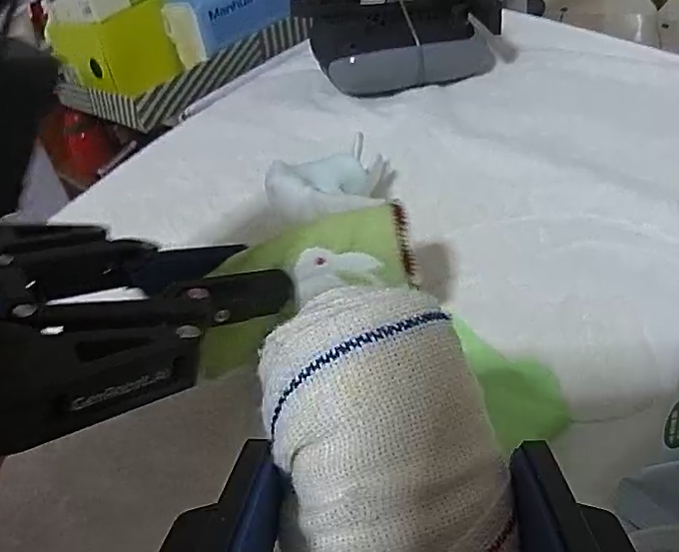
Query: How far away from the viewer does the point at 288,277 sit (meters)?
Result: About 0.250 m
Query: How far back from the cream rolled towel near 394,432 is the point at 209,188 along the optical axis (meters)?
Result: About 0.318 m
